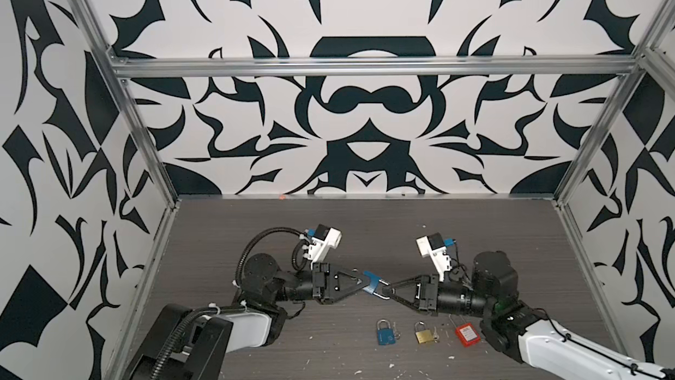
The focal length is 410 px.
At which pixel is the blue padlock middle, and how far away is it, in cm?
(386, 336), 95.0 cm
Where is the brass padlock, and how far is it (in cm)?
(423, 334), 96.4 cm
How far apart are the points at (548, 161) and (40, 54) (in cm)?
122.8
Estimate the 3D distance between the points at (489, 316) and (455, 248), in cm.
14.4
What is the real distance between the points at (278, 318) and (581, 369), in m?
0.474
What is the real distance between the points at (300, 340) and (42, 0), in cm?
83.3
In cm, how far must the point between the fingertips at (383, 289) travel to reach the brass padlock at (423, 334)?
26.0
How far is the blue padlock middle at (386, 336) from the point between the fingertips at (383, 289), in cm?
22.6
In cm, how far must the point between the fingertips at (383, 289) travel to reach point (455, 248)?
15.1
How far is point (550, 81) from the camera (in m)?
1.007
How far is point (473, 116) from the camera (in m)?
1.089
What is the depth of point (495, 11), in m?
0.879
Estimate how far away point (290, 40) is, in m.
0.925
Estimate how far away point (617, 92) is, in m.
1.003
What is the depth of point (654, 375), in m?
0.473
